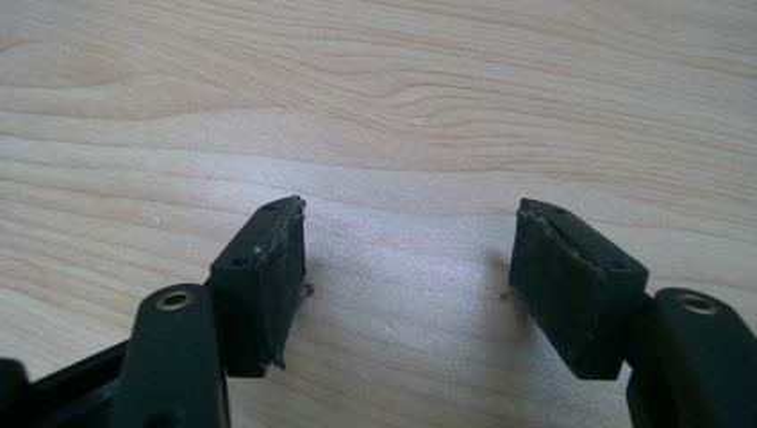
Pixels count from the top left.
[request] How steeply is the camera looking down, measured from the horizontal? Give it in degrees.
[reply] 61
